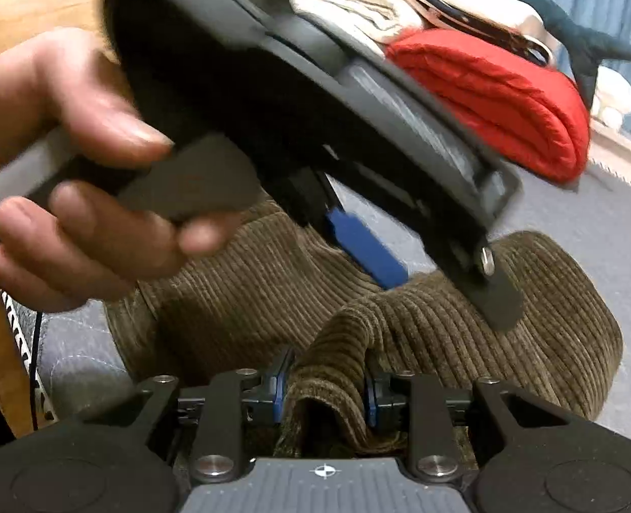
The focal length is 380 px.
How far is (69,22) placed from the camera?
0.834 metres

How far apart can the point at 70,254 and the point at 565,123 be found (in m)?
0.968

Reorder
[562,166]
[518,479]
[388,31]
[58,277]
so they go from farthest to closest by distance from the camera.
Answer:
[388,31], [562,166], [58,277], [518,479]

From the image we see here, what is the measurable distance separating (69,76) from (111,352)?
25.3 cm

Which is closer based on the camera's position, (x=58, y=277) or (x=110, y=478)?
(x=110, y=478)

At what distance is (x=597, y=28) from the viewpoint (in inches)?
50.18

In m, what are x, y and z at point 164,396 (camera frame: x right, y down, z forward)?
(-0.036, 0.033, 0.082)

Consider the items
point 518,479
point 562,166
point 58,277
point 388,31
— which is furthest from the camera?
point 388,31

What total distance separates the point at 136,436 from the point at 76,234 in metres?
0.075

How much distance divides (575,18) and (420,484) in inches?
88.35

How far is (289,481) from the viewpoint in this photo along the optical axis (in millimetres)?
54

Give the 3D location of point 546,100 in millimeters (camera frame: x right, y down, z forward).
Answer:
(535, -372, 719)

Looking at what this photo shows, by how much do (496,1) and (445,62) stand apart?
0.272 metres

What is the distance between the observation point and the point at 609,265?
20.90 inches

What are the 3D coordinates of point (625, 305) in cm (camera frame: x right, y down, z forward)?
(47.9, 7.1, 44.1)

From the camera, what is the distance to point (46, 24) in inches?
30.78

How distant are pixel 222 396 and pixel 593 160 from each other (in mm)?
1478

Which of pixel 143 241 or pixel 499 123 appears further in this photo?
pixel 499 123

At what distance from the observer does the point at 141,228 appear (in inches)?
4.66

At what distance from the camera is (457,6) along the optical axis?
851 mm

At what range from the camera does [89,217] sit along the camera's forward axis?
10.6cm

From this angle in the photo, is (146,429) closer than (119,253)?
Yes

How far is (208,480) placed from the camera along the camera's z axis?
5.4cm
